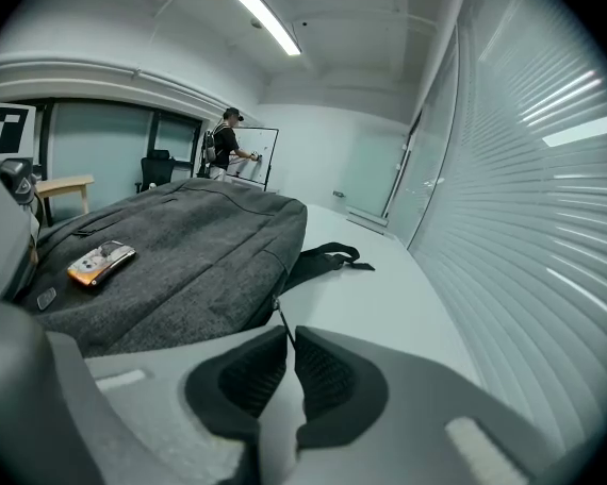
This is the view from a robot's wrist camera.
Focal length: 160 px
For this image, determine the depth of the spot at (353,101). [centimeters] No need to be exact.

230 centimeters

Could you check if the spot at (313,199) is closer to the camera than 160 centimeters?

no

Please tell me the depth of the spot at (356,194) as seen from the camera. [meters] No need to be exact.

2.65 meters

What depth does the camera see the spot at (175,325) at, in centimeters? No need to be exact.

7 centimeters

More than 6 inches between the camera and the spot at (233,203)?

yes

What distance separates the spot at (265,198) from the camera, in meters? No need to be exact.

0.28 meters

